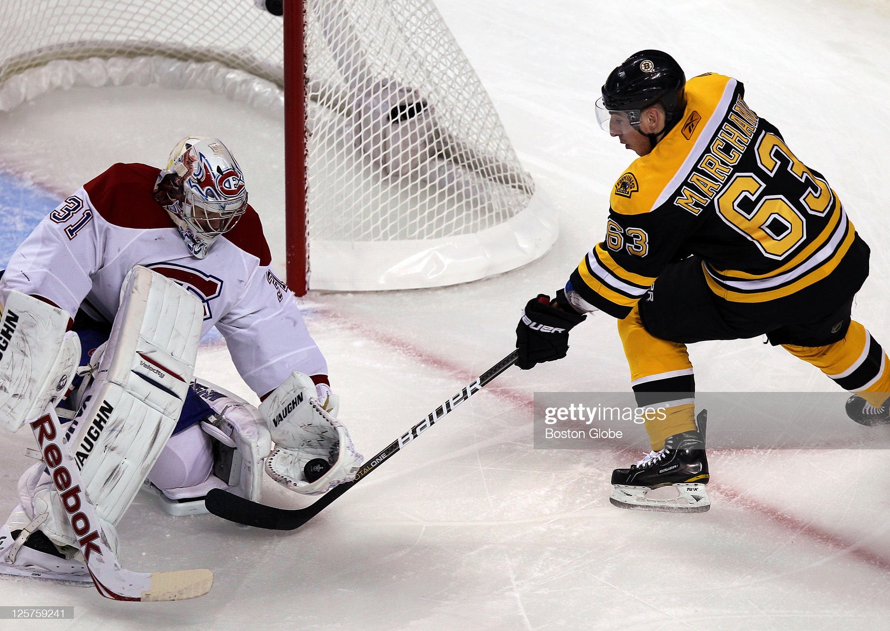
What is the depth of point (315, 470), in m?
19.470
